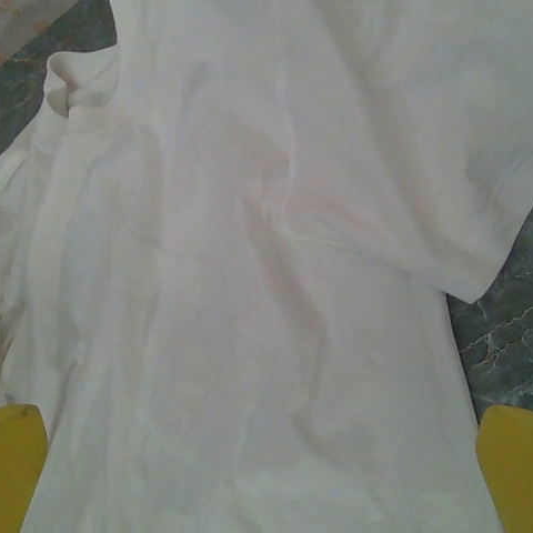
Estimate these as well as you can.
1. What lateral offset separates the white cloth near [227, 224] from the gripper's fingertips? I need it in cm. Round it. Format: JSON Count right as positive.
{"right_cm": -2}
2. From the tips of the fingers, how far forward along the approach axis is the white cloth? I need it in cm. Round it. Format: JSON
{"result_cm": 21}
